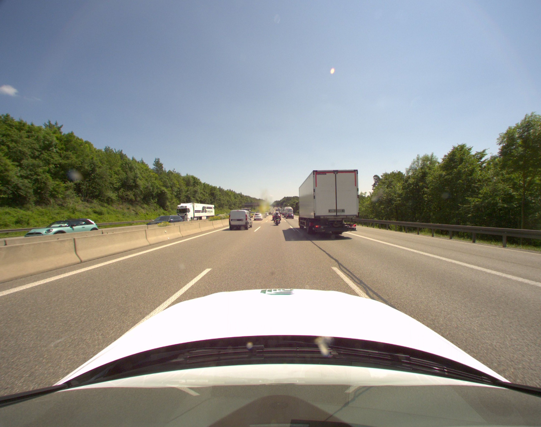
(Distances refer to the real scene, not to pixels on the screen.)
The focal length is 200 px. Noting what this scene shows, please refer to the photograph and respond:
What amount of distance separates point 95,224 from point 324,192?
58.3 feet

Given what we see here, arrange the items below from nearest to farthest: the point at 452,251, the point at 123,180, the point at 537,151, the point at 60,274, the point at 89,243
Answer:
the point at 60,274 < the point at 89,243 < the point at 452,251 < the point at 537,151 < the point at 123,180

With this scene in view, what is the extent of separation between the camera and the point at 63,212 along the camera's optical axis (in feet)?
102

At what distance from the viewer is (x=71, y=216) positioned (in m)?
31.2

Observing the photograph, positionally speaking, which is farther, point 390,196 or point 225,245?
point 390,196

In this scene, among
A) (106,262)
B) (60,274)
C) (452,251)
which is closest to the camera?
(60,274)

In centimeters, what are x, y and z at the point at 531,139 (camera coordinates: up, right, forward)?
(457, 1634, 1287)

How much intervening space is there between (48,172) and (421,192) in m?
54.9

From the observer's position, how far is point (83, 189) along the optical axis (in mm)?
38932

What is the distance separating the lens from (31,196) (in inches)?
1097

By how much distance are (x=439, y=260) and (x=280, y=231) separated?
11968 mm

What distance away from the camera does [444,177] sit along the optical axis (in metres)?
18.9

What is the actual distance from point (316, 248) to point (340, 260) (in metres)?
2.04

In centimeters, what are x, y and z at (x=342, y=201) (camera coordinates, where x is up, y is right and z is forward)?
(62, 379, 1131)

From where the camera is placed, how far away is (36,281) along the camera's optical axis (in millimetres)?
4739

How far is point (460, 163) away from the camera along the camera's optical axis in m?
18.6

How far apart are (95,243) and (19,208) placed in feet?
111

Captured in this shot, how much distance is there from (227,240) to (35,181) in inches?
1418

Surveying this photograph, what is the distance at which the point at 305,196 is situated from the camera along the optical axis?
1489 centimetres

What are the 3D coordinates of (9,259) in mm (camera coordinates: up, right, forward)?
(-1129, -6454, 4942)

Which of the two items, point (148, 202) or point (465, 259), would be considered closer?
point (465, 259)

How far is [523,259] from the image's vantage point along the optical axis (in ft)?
20.1
